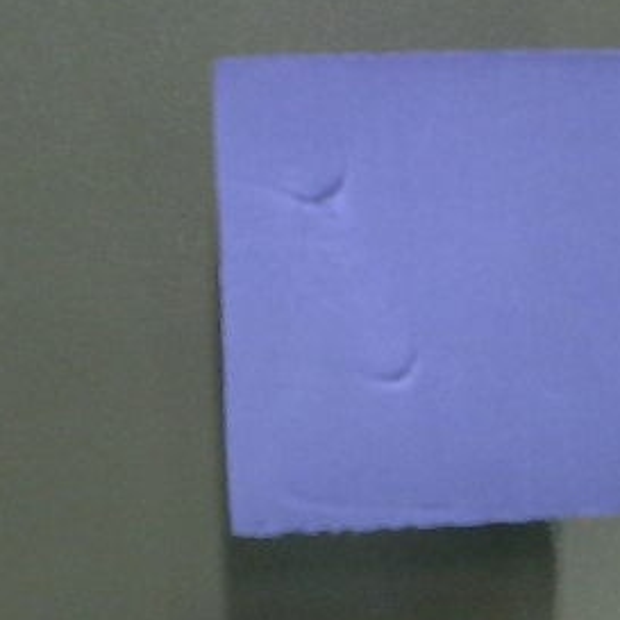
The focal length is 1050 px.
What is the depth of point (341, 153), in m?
0.133
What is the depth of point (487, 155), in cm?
13.4
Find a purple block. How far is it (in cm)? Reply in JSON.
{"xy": [455, 285], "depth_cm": 13.4}
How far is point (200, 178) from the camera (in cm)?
19.1
